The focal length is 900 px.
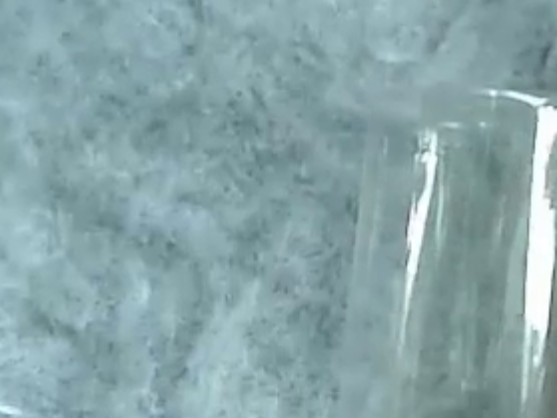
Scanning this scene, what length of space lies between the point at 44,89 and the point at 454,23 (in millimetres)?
81

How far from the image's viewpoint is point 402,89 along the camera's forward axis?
0.183 m

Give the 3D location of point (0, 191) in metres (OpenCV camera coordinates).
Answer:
(-0.050, -0.003, 0.167)

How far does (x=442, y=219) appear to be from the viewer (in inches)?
7.25

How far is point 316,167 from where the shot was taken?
0.588 ft

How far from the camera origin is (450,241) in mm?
184

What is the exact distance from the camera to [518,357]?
186 millimetres

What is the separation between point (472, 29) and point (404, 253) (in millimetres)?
48

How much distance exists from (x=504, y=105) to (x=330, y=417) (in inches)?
2.90

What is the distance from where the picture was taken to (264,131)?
177 mm

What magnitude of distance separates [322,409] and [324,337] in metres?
0.015

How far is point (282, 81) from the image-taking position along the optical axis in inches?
7.03

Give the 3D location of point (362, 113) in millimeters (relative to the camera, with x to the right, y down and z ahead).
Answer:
(17, -19, 181)

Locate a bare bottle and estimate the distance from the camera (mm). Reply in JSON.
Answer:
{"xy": [460, 355], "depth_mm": 184}

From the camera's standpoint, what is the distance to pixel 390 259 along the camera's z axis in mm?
181
